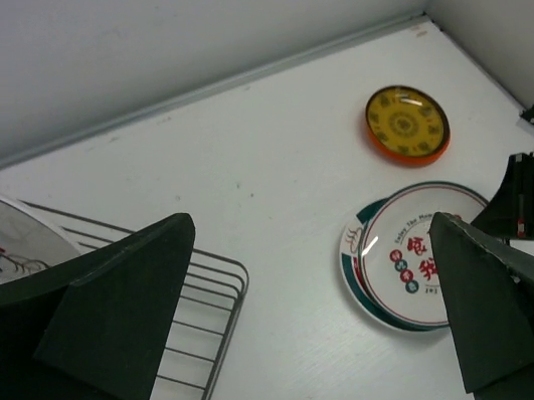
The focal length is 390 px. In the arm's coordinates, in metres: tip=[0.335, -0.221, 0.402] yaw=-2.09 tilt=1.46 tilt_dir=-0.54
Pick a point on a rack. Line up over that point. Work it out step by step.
Rack: pixel (201, 304)
Spot straight below the gripper: (282, 366)
Gap right in the image ≈ -0.107 m
Gap up in the image ≈ 0.071 m
Image right, in the arm's axes = (cos(yaw), sin(yaw)) = (cos(-2.09), sin(-2.09)) = (-0.496, -0.868)
Image up, in the arm's axes = (-sin(yaw), cos(yaw)) = (0.868, -0.496)
Move = gap right × image right + gap up × image up = -0.107 × (-0.496, -0.868) + 0.071 × (0.868, -0.496) = (0.115, 0.058) m
New position = tip + move = (0.335, -0.221) + (0.115, 0.058) = (0.450, -0.163) m
Length of the move = √(0.115² + 0.058²) = 0.129 m
Lined up before moving (within 0.02 m)? 0.129 ≥ 0.02, so no
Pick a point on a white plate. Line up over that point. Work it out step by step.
White plate: pixel (25, 233)
Spot straight below the gripper: (282, 366)
Gap right in the image ≈ -0.247 m
Gap up in the image ≈ 0.088 m
Image right, in the arm's axes = (cos(yaw), sin(yaw)) = (cos(-2.09), sin(-2.09)) = (-0.496, -0.868)
Image up, in the arm's axes = (-sin(yaw), cos(yaw)) = (0.868, -0.496)
Move = gap right × image right + gap up × image up = -0.247 × (-0.496, -0.868) + 0.088 × (0.868, -0.496) = (0.199, 0.171) m
New position = tip + move = (0.335, -0.221) + (0.199, 0.171) = (0.534, -0.050) m
Length of the move = √(0.199² + 0.171²) = 0.262 m
Lined up before moving (within 0.02 m)? 0.262 ≥ 0.02, so no
